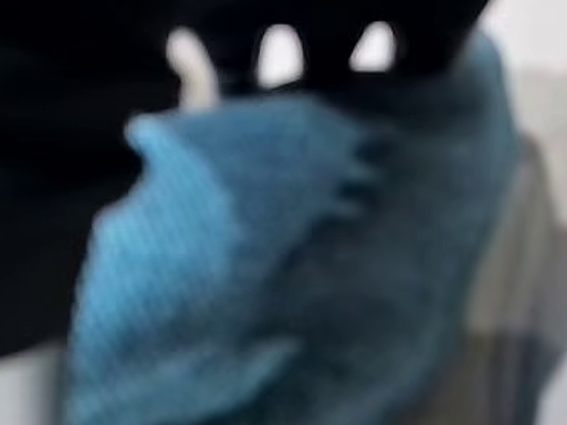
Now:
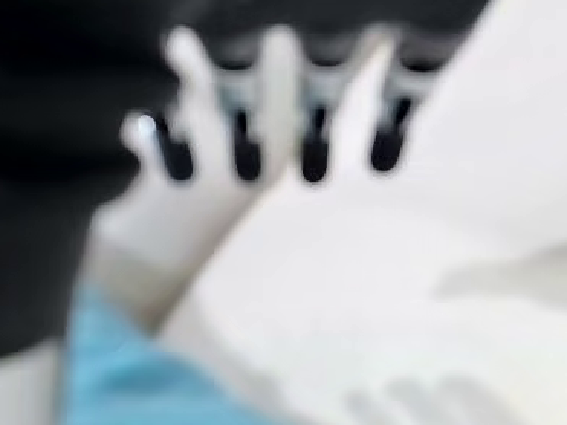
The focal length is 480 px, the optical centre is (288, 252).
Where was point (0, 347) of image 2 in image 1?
on the gripper
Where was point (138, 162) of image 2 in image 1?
on the gripper
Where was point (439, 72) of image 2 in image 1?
moved
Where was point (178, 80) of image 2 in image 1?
on the gripper
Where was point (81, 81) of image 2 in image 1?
on the gripper
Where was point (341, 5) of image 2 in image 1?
on the gripper
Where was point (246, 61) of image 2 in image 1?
on the gripper
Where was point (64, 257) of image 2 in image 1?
on the gripper
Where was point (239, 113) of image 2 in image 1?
on the gripper
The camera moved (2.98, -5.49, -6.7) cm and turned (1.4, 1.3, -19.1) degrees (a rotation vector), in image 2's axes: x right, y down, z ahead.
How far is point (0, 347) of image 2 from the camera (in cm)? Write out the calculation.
Same point in image 1: it moves with the camera, so can't triangulate
Depth by eye ~ 6.1 cm
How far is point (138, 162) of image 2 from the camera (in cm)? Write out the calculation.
Same point in image 1: it moves with the camera, so can't triangulate
Depth by eye ~ 6.3 cm
